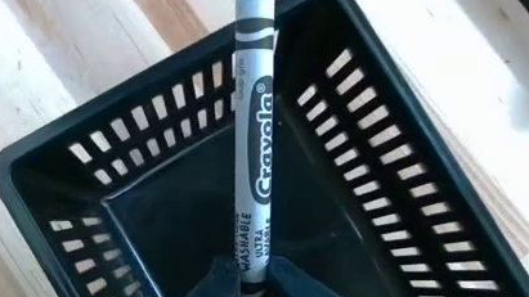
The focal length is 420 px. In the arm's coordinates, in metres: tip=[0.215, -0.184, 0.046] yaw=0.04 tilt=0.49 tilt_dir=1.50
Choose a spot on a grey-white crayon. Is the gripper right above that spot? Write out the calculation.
Grey-white crayon: pixel (254, 152)
Going straight down, the gripper lands at: (235, 268)
Gap right in the image ≈ -0.004 m
Gap up in the image ≈ 0.025 m
Image right, in the arm's axes = (cos(yaw), sin(yaw)) = (cos(0.04), sin(0.04)) = (0.999, 0.040)
Image up, in the arm's axes = (-sin(yaw), cos(yaw)) = (-0.040, 0.999)
Move = gap right × image right + gap up × image up = -0.004 × (0.999, 0.040) + 0.025 × (-0.040, 0.999) = (-0.005, 0.025) m
Target = tip + move = (0.215, -0.184) + (-0.005, 0.025) = (0.210, -0.159) m
Distance to move = √((-0.005)² + 0.025²) = 0.025 m
Lined up (within 0.02 m)? 0.025 ≥ 0.02, so no
